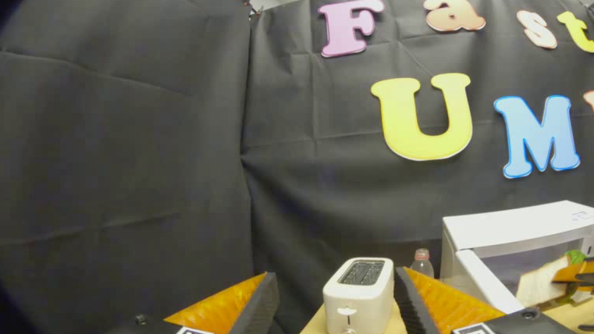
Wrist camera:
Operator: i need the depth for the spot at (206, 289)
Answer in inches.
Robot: approximately 26.3 inches
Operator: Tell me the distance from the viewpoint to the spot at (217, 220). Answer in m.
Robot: approximately 0.785 metres
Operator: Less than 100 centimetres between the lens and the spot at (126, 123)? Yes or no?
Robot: yes
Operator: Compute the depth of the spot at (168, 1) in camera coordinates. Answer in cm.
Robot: approximately 64.3 centimetres
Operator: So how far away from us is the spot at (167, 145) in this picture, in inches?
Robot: approximately 26.5 inches
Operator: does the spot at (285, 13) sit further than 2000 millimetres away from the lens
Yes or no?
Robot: no
